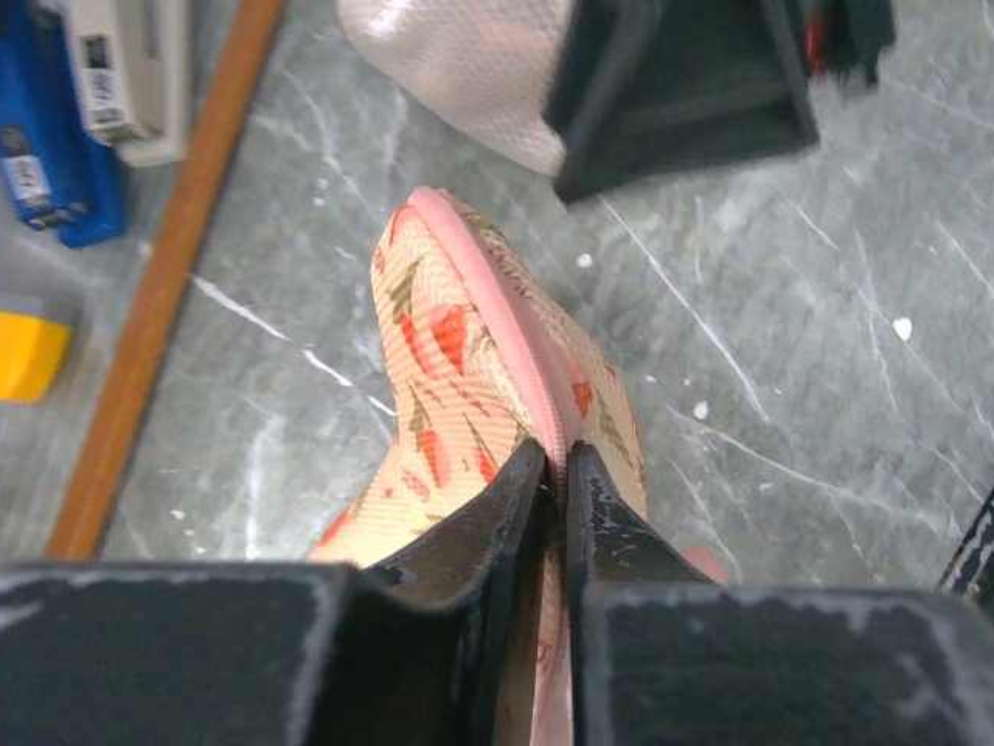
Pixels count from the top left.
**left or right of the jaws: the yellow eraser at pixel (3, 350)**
From what I can see, left.

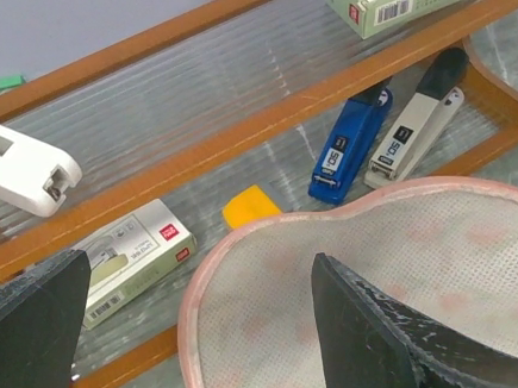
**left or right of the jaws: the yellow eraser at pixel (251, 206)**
From what I can see, right.

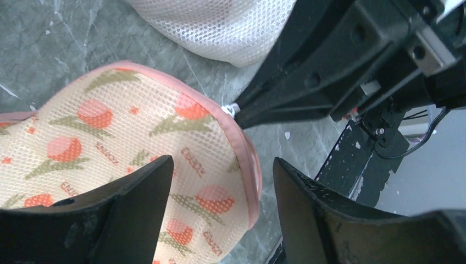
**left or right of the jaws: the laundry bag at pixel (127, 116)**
From what I can see, left.

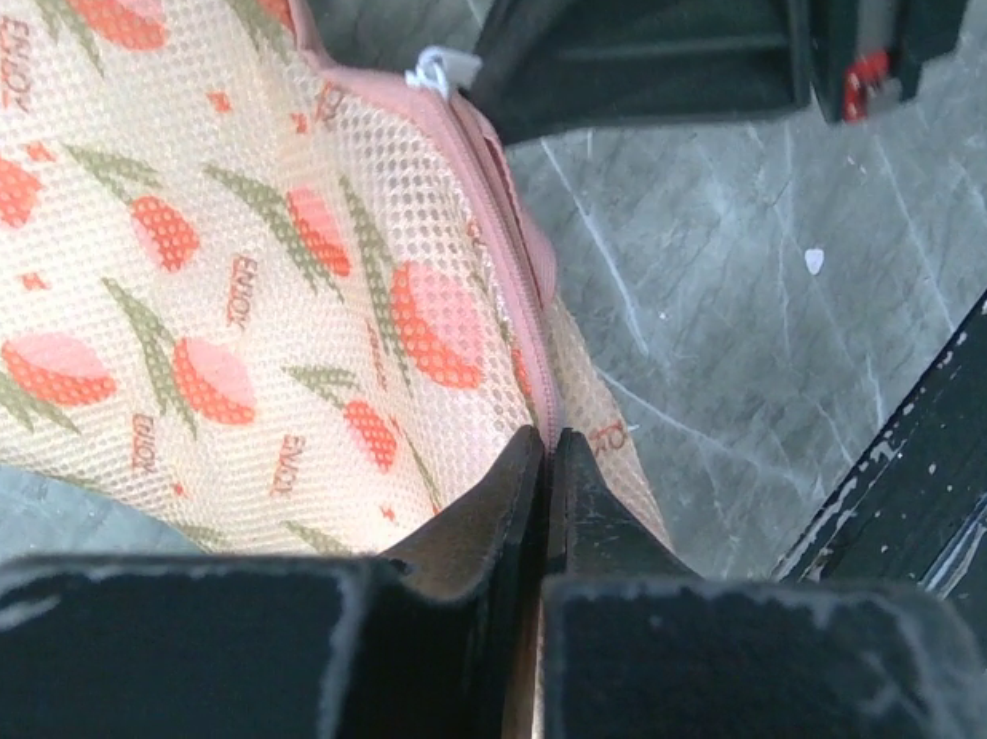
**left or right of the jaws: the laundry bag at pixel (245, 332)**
From what I can see, left.

